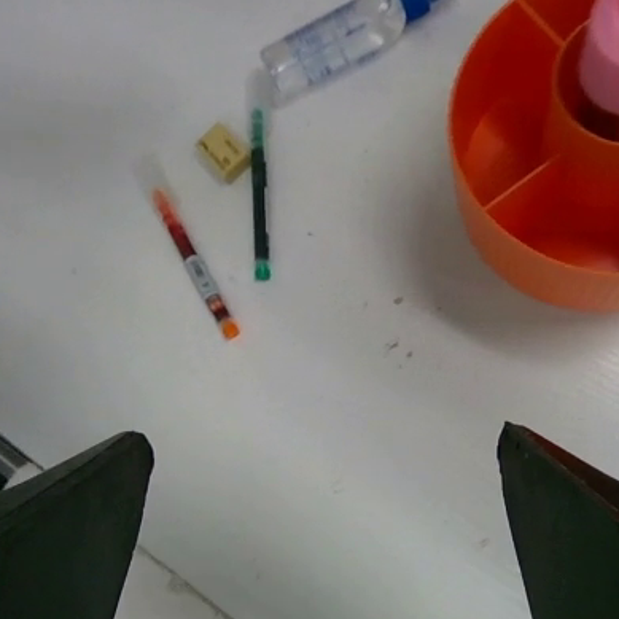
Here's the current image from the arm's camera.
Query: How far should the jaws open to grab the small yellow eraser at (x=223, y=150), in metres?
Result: 0.025
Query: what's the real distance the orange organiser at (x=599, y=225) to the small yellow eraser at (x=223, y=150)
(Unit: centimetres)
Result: 22.9
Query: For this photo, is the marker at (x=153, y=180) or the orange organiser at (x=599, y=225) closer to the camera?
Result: orange organiser
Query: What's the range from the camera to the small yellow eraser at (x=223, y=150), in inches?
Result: 15.6
